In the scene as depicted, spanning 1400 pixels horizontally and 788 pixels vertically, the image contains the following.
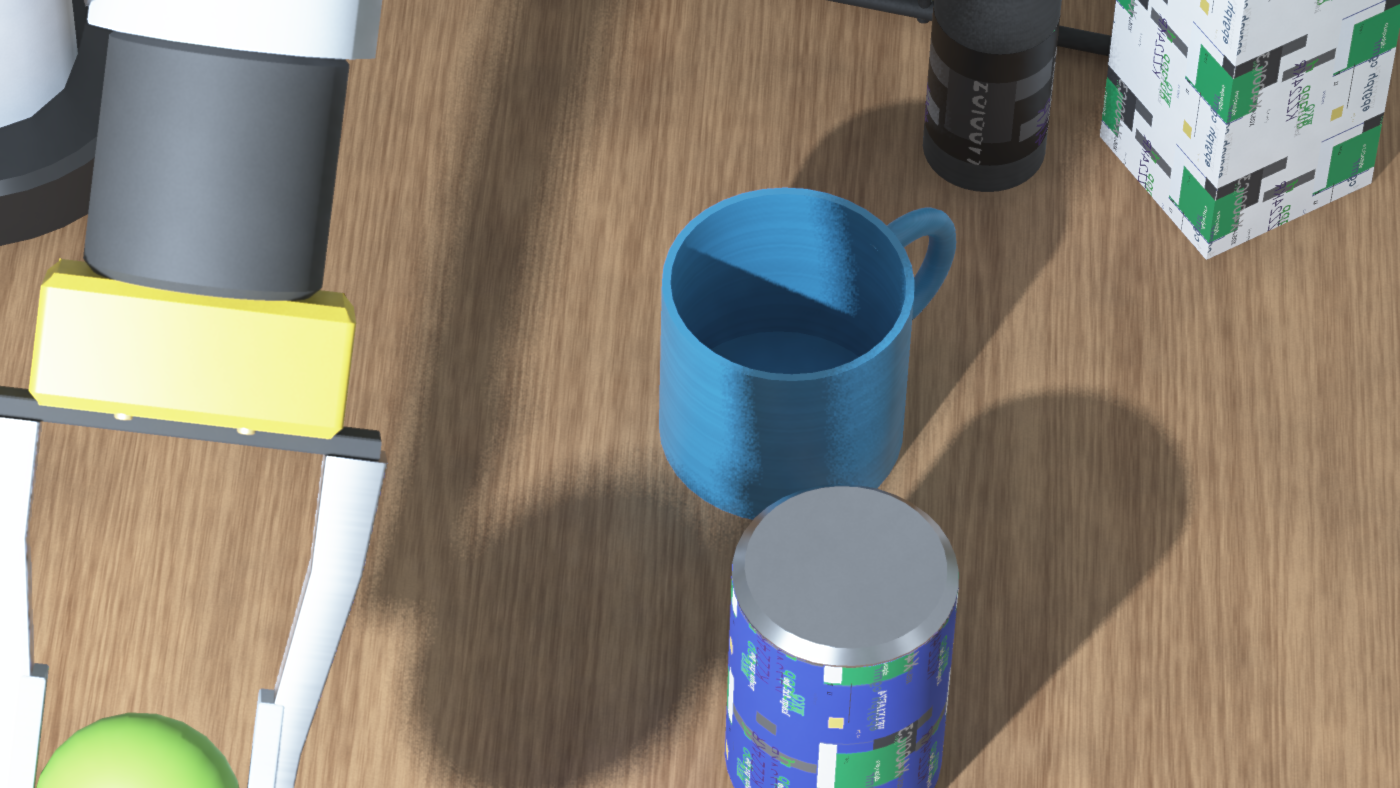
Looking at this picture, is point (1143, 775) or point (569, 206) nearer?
point (1143, 775)

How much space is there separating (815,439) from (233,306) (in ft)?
1.34

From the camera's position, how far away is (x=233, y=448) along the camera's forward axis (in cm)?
182.3

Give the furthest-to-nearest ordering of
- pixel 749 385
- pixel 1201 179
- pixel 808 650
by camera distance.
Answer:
pixel 1201 179 → pixel 749 385 → pixel 808 650

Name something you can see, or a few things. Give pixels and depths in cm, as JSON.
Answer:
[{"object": "can", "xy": [840, 643], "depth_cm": 163.8}]

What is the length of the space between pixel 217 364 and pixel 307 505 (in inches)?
16.10

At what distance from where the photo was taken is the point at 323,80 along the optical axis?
1.40 meters

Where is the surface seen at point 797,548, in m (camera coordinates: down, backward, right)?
(0.050, -1.662, 0.032)

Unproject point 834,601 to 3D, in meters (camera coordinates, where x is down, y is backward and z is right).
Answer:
(0.067, -1.649, 0.043)

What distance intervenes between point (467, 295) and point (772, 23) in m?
0.18

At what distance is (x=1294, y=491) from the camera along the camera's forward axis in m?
1.82

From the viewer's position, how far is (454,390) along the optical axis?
1.84 meters

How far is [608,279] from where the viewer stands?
187.6cm

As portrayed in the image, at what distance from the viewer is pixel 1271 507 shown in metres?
1.81

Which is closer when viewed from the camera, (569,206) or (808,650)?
(808,650)

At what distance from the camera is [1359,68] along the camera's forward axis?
1.85 meters

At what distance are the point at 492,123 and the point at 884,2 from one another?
16.0 cm

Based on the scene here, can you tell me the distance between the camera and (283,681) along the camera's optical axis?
142.7 cm
